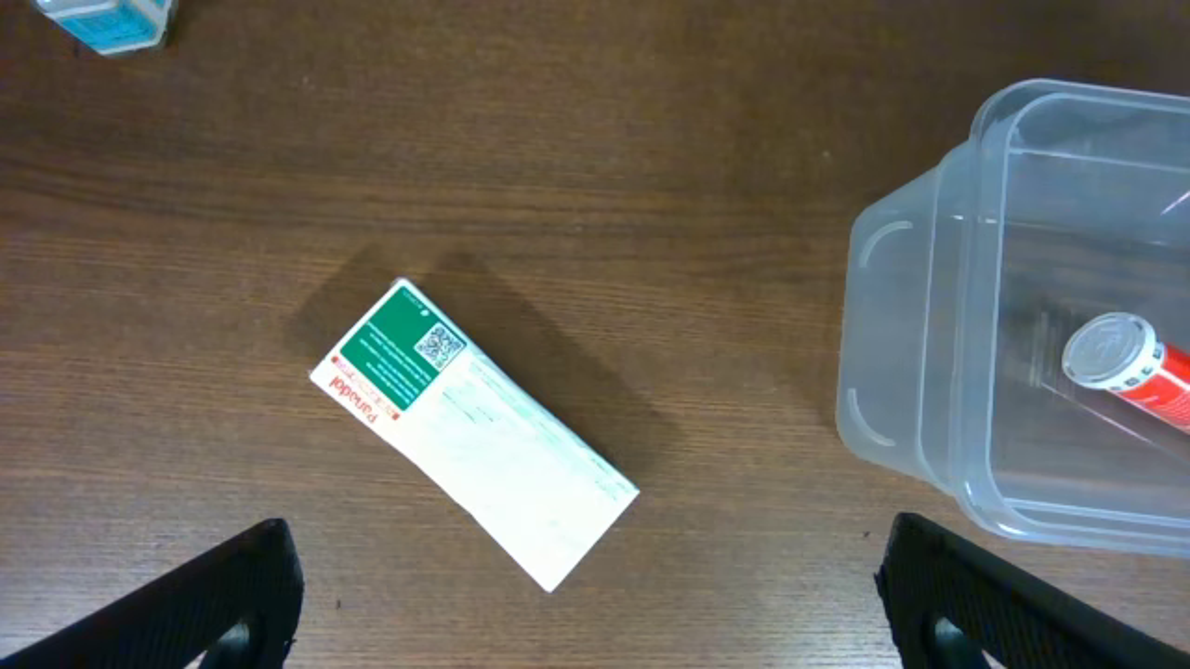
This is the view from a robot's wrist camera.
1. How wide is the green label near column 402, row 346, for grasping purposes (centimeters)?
3.3 cm
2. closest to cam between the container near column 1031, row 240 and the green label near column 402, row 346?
the green label
